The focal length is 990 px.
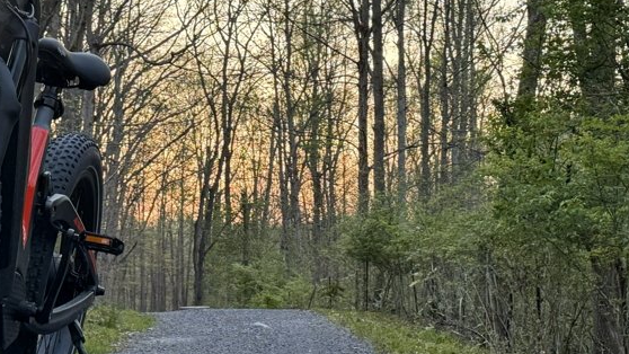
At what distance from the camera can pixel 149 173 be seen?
155 ft

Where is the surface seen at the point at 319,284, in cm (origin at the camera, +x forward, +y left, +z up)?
(3201, -15, -349)

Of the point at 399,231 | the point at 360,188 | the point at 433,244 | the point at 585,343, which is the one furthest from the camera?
the point at 360,188

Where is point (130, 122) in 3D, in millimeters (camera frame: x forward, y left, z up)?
(34064, 6422, 1903)

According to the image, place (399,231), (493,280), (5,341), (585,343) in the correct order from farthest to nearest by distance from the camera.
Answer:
(399,231) → (493,280) → (585,343) → (5,341)

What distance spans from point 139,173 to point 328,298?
537 inches

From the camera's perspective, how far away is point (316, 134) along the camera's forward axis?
3690cm

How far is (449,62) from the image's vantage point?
1158 inches

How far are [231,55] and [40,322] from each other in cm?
3332

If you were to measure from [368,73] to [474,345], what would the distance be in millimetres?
14518

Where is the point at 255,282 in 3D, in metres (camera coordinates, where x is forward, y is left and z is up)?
(33.16, 2.00, -3.55)

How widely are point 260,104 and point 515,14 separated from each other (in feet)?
95.5

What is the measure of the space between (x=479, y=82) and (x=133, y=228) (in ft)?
161

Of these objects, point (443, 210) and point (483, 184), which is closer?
point (483, 184)

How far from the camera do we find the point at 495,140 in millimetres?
11629

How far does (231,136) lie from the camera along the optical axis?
38.4 metres

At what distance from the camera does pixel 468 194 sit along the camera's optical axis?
15.6 metres

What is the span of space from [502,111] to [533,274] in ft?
6.15

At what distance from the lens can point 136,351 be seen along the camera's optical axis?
11.0 metres

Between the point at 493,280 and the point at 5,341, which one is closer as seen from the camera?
the point at 5,341

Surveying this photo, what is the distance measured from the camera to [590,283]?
9814mm

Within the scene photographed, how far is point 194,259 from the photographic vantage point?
38478mm
